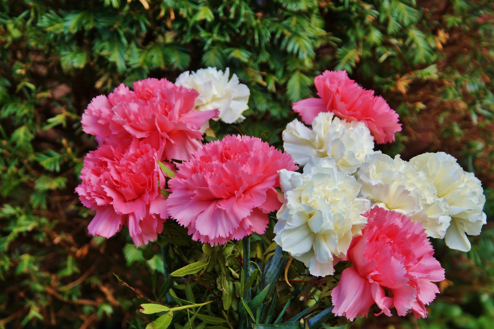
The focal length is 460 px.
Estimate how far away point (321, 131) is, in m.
0.29
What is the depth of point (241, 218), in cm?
25.3
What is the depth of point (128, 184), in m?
0.28
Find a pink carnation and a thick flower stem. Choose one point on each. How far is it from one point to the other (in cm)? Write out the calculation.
Pink carnation: at (150, 116), depth ≈ 28.7 cm
Thick flower stem: at (246, 275), depth ≈ 30.5 cm
Difference in the image plane ≈ 12.0 cm
Depth difference = 30.5 - 28.7 = 1.8 cm
Total distance = √(difference in the image plane² + depth difference²) = √(12.0² + 1.8²) = 12.1 cm
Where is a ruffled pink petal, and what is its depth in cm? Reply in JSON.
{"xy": [351, 295], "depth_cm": 24.8}
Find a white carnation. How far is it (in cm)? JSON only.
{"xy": [319, 214], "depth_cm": 24.4}
